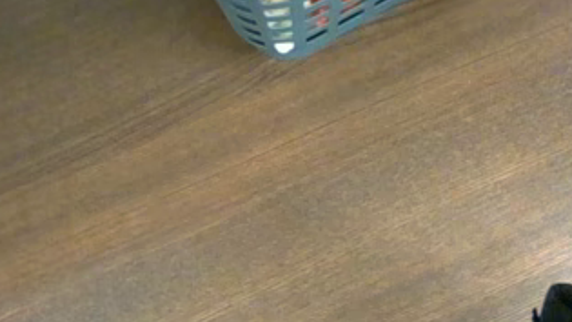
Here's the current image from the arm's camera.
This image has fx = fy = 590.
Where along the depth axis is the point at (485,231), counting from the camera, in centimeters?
Roughly 49.3 cm.
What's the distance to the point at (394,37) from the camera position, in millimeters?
Roughly 548 mm.
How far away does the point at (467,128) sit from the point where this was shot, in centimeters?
Roughly 51.8 cm.
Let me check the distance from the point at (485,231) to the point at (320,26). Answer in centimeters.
Roughly 21.5 cm.
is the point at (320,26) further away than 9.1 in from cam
Yes.
